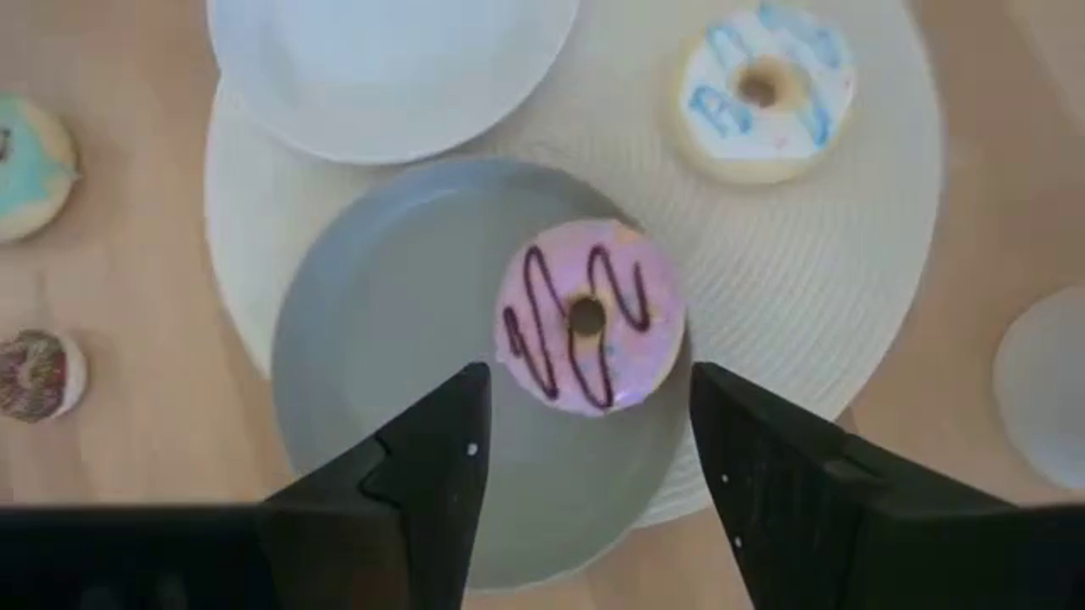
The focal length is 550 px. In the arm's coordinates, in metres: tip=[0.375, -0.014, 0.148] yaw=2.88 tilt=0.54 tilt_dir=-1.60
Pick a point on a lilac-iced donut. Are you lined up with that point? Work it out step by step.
Lilac-iced donut: pixel (589, 327)
Spot straight below the gripper: (604, 398)
Error right in the image ≈ -0.005 m
Error up in the image ≈ 0.023 m
Image right, in the arm's axes = (cos(yaw), sin(yaw)) = (cos(2.88), sin(2.88)) = (-0.966, 0.259)
Image up, in the arm's axes = (-sin(yaw), cos(yaw)) = (-0.259, -0.966)
Move = error right × image right + error up × image up = -0.005 × (-0.966, 0.259) + 0.023 × (-0.259, -0.966) = (-0.001, -0.024) m
New position = tip + move = (0.375, -0.014) + (-0.001, -0.024) = (0.374, -0.038) m
Distance to move = √((-0.001)² + (-0.024)²) = 0.024 m
Lined up (within 0.02 m)? 0.024 ≥ 0.02, so no
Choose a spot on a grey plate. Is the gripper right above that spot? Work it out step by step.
Grey plate: pixel (385, 319)
Spot straight below the gripper: (604, 398)
Error right in the image ≈ -0.106 m
Error up in the image ≈ 0.038 m
Image right, in the arm's axes = (cos(yaw), sin(yaw)) = (cos(2.88), sin(2.88)) = (-0.966, 0.259)
Image up, in the arm's axes = (-sin(yaw), cos(yaw)) = (-0.259, -0.966)
Move = error right × image right + error up × image up = -0.106 × (-0.966, 0.259) + 0.038 × (-0.259, -0.966) = (0.093, -0.064) m
New position = tip + move = (0.375, -0.014) + (0.093, -0.064) = (0.468, -0.078) m
Distance to move = √(0.093² + (-0.064)²) = 0.113 m
Lined up (within 0.02 m)? 0.113 ≥ 0.02, so no
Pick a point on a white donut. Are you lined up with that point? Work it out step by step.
White donut: pixel (758, 107)
Spot straight below the gripper: (604, 398)
Error right in the image ≈ 0.068 m
Error up in the image ≈ 0.127 m
Image right, in the arm's axes = (cos(yaw), sin(yaw)) = (cos(2.88), sin(2.88)) = (-0.966, 0.259)
Image up, in the arm's axes = (-sin(yaw), cos(yaw)) = (-0.259, -0.966)
Move = error right × image right + error up × image up = 0.068 × (-0.966, 0.259) + 0.127 × (-0.259, -0.966) = (-0.099, -0.105) m
New position = tip + move = (0.375, -0.014) + (-0.099, -0.105) = (0.276, -0.119) m
Distance to move = √((-0.099)² + (-0.105)²) = 0.144 m
Lined up (within 0.02 m)? 0.144 ≥ 0.02, so no
